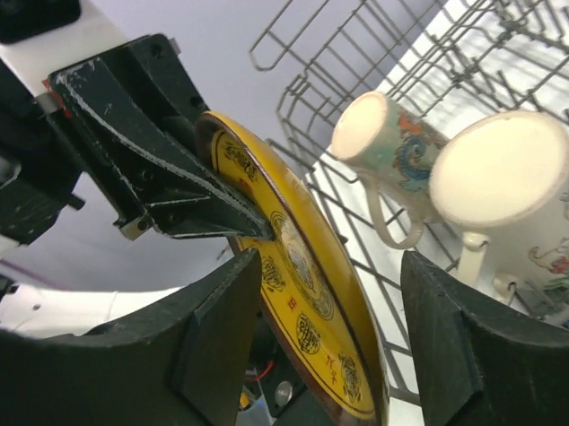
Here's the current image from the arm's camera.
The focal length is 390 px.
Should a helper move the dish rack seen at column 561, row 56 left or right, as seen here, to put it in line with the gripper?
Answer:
Left
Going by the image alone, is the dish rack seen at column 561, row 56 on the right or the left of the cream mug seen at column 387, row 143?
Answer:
Right
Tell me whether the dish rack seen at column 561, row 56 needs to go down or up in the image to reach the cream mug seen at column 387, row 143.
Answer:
Down
